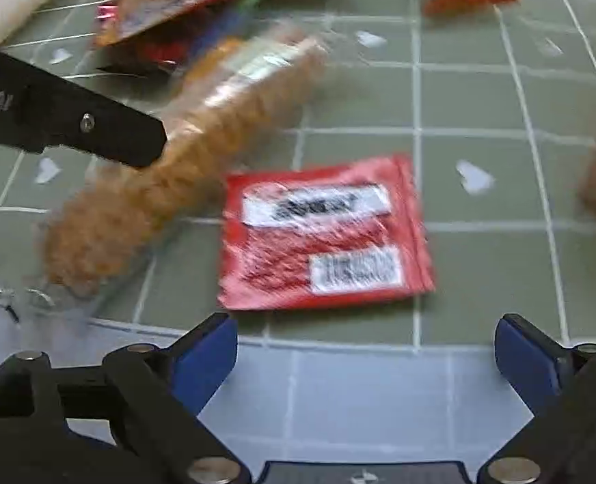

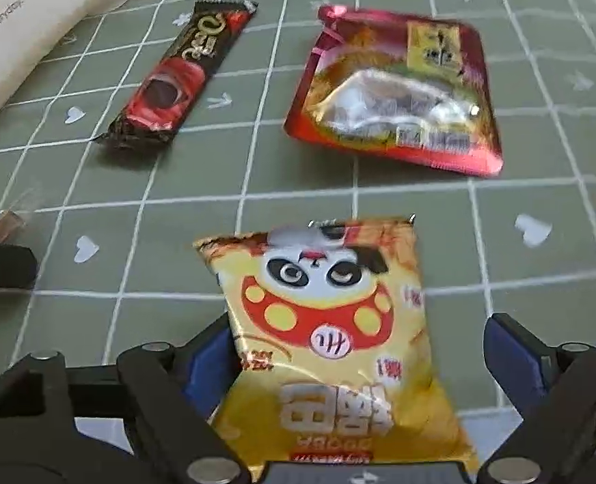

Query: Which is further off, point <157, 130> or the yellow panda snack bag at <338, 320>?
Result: I think point <157, 130>.
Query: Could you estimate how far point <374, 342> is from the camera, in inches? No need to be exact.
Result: Looks like 5 in.
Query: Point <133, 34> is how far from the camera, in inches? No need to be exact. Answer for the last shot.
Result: Roughly 13 in from the viewpoint.
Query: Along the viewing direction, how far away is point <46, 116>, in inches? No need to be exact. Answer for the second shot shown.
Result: Around 12 in.
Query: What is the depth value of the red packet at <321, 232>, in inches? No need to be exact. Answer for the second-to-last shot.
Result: I'd say 7 in.
